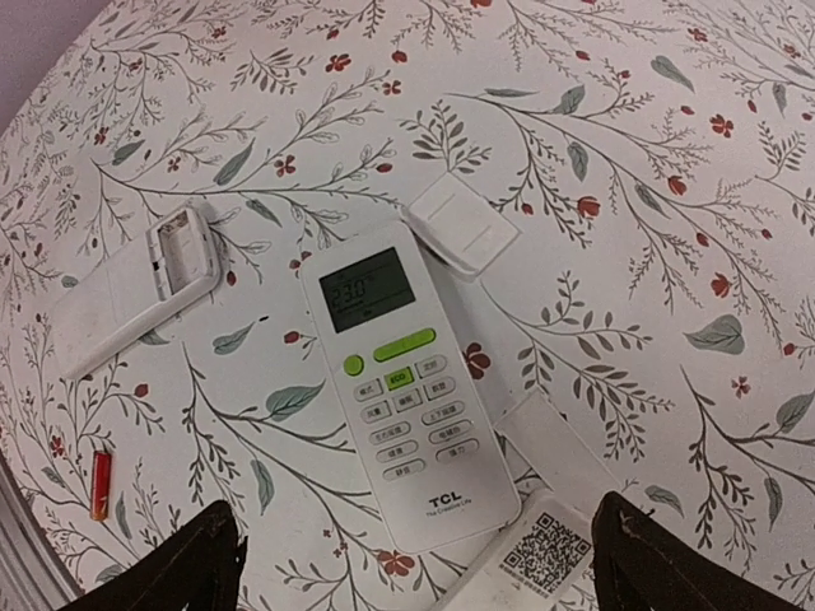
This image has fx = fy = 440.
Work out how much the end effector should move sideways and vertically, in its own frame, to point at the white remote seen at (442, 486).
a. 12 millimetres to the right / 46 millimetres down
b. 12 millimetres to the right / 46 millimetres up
a.
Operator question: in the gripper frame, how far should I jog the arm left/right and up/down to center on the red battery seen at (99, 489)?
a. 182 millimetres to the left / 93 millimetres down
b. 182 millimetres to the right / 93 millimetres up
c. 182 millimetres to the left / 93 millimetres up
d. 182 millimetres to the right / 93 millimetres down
a.
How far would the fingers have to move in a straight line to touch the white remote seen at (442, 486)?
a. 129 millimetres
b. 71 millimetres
b.
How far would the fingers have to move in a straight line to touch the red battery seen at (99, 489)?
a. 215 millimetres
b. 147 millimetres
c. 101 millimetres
a.
